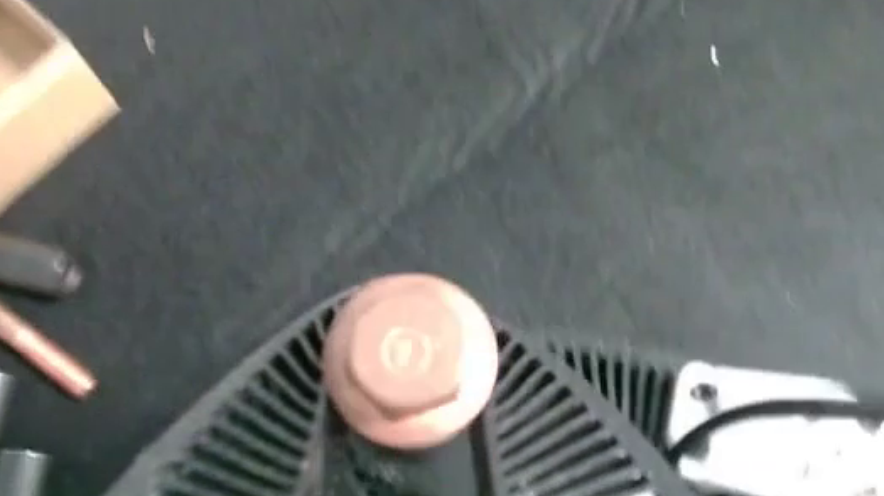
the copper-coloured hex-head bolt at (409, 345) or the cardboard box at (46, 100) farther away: the cardboard box
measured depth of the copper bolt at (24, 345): 0.25 m
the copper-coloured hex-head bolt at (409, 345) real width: 0.02 m
